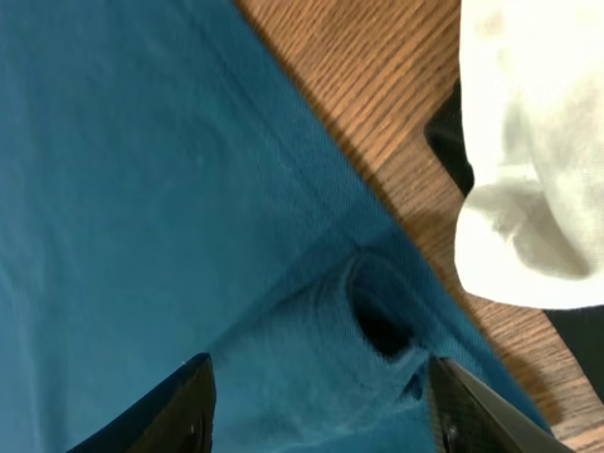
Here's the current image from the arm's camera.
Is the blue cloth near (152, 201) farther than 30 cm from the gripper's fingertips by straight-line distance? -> No
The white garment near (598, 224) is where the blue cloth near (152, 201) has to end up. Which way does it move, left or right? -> right
